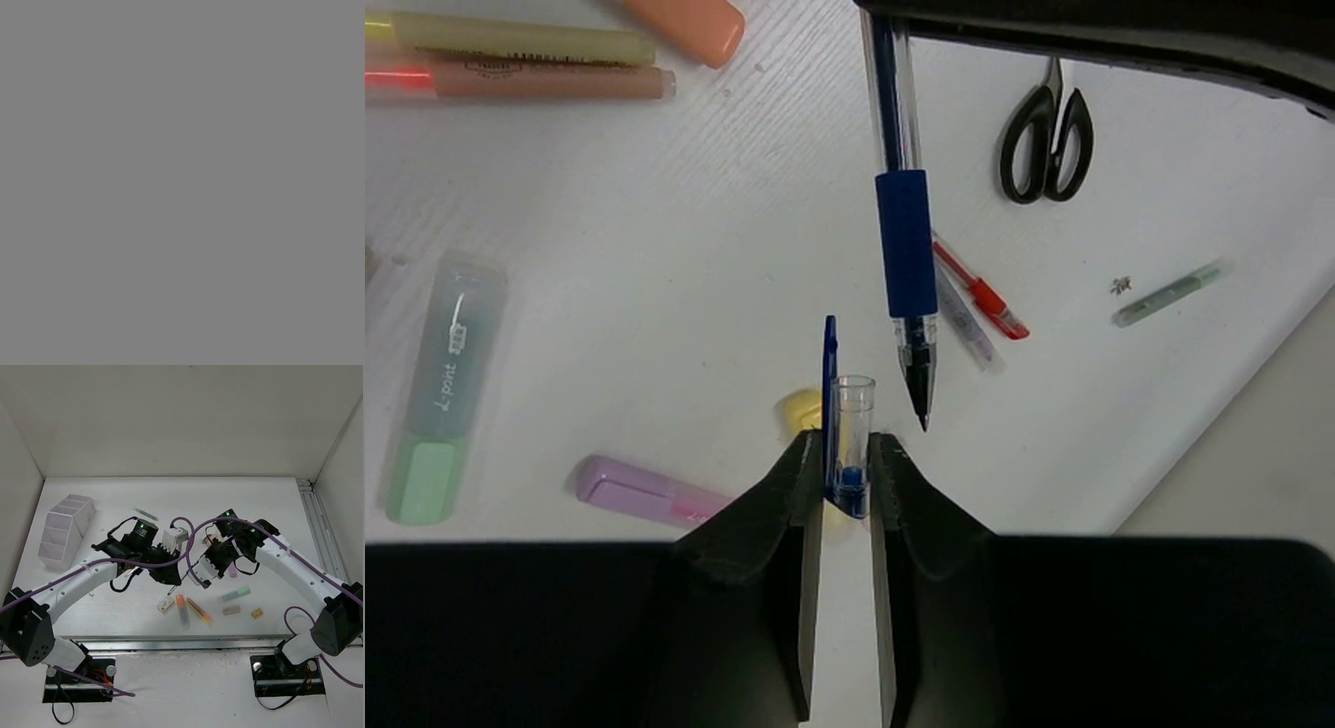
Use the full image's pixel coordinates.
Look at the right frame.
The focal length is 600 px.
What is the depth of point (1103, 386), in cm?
47.2
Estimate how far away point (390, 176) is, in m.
0.207
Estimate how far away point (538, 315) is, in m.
0.251
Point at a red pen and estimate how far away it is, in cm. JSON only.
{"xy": [978, 304], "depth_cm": 36.3}
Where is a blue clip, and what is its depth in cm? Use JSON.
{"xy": [850, 426], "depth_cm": 14.4}
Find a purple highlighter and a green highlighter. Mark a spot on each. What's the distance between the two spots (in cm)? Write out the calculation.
Purple highlighter: pixel (645, 489), depth ~ 29.8 cm
Green highlighter: pixel (441, 417), depth ~ 23.9 cm
Difference in the image plane ~ 7.6 cm
Depth difference = 29.8 - 23.9 = 5.9 cm
Total distance = sqrt(difference in the image plane**2 + depth difference**2) = sqrt(7.6**2 + 5.9**2) = 9.6 cm
